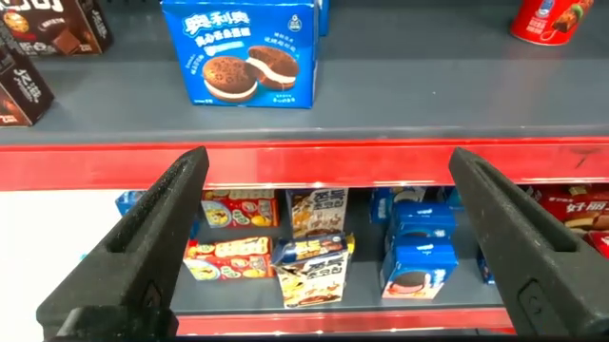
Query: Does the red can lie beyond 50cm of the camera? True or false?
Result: false
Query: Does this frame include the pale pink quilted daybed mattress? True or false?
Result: false
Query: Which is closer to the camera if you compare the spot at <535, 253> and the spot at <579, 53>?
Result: the spot at <535, 253>
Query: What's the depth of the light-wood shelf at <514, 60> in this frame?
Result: no light-wood shelf in view
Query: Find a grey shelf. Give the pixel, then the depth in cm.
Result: <429, 95>, 28.5cm
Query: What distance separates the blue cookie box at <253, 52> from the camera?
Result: 23.2cm
